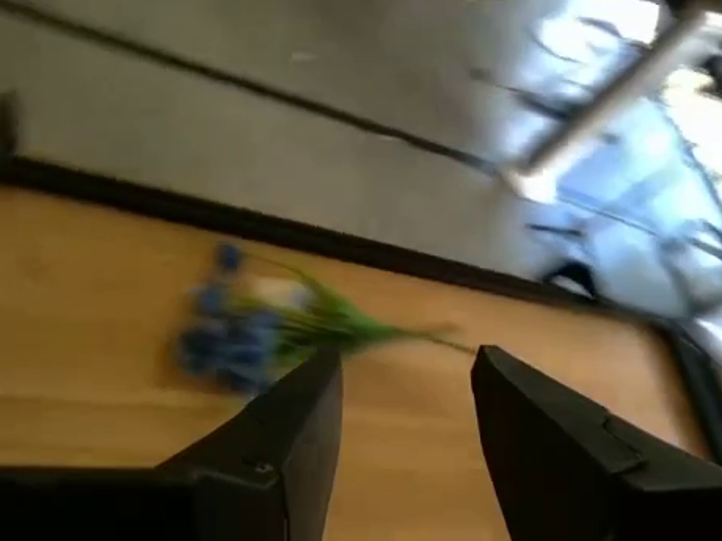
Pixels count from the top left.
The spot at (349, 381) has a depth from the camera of 436 millimetres.
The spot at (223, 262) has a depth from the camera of 430 millimetres.
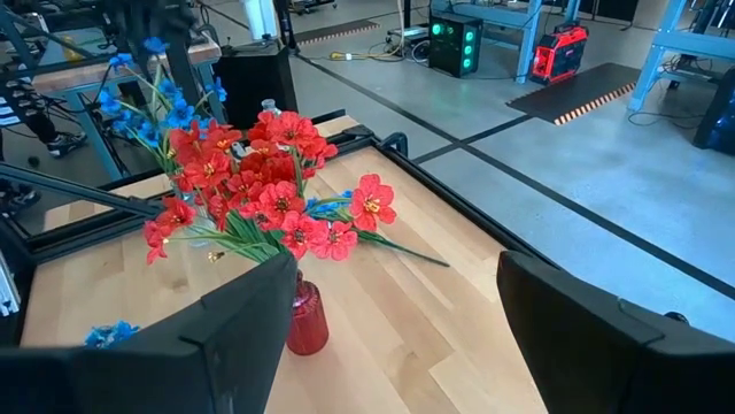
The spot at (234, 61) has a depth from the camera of 2537 millimetres.
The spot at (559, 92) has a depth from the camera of 2960 millimetres.
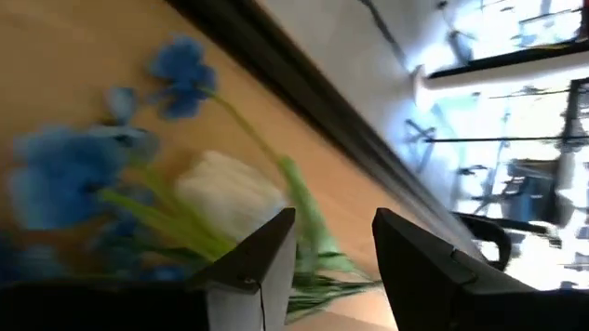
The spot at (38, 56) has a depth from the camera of 94 millimetres.
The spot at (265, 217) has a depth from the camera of 141 millimetres.
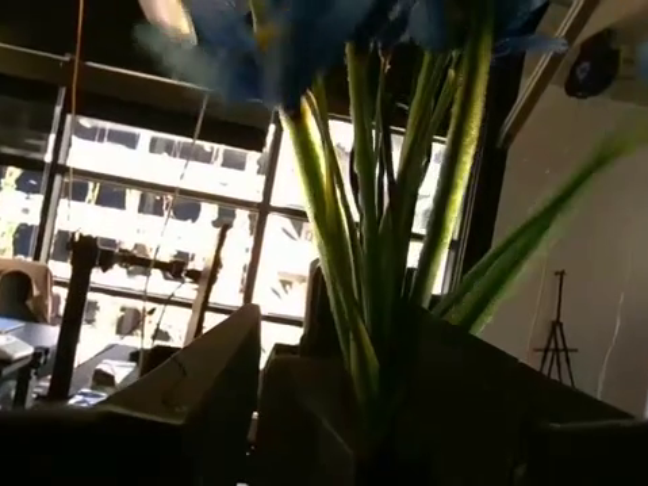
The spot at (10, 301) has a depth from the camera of 2653 millimetres.
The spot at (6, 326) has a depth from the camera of 2063 millimetres.
